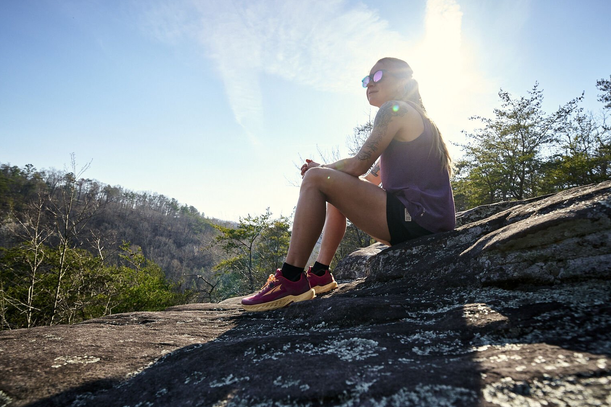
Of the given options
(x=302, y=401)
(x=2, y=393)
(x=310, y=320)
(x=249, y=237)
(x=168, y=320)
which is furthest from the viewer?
(x=249, y=237)

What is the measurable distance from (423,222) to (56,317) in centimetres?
605

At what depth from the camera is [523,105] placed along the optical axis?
1577cm

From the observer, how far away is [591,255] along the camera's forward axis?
1010 mm

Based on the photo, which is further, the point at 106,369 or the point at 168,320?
the point at 168,320

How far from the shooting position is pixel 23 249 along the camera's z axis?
5.49 metres

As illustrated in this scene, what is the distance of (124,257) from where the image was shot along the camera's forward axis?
8.89m

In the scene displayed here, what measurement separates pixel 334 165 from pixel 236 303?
1931 mm

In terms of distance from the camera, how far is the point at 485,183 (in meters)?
16.0

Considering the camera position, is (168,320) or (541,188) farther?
(541,188)

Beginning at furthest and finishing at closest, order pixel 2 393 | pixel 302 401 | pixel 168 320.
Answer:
pixel 168 320 → pixel 2 393 → pixel 302 401

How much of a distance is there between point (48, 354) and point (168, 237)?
51.3 m

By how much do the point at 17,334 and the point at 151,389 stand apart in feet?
3.75

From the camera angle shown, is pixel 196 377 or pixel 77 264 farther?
pixel 77 264

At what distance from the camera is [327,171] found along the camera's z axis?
193 centimetres

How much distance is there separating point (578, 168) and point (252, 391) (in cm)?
1833

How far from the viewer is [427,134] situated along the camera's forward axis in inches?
81.1

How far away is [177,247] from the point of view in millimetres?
45063

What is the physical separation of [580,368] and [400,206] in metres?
1.44

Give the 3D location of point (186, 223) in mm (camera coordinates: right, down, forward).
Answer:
(-22248, 3679, 54158)

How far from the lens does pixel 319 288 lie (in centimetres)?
229

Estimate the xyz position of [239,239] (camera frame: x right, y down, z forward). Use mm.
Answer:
(-3295, 1833, 14501)

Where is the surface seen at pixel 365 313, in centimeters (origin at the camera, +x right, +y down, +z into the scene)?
(26, 49, 127)
